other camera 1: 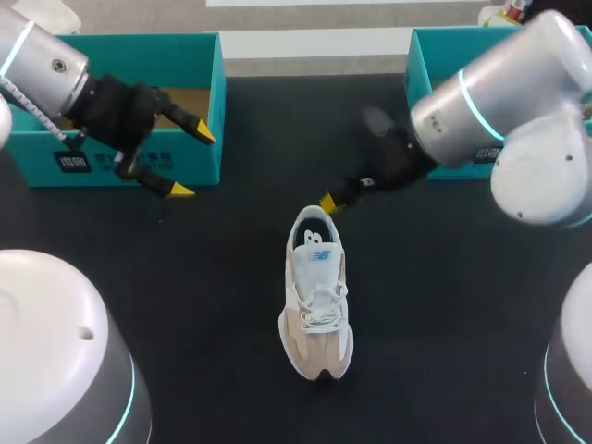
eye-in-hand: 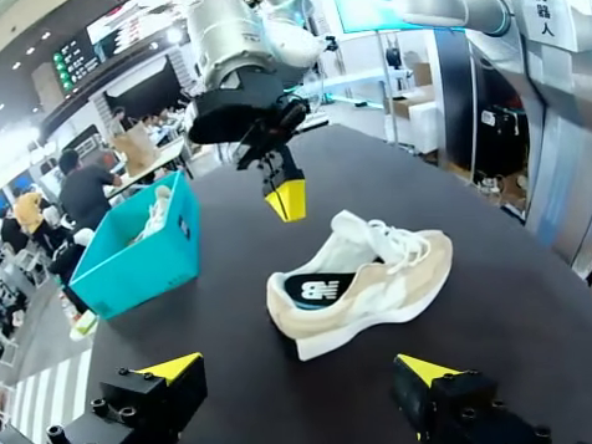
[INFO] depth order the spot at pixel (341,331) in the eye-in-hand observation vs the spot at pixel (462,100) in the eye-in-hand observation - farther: the spot at pixel (462,100) in the eye-in-hand observation
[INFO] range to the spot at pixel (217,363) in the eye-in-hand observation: 35 cm
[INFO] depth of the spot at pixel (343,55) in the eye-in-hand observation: 407 cm
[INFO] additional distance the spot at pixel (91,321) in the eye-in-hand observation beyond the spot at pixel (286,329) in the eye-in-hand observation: 72 cm
